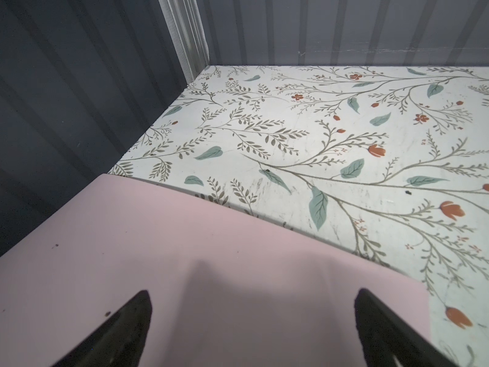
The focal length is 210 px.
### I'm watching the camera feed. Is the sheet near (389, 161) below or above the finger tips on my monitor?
above

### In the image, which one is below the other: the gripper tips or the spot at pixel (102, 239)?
the gripper tips

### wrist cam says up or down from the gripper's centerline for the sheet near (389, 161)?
up

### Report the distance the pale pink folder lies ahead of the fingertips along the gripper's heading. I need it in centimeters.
2.9 centimetres

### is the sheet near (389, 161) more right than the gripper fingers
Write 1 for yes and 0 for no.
1

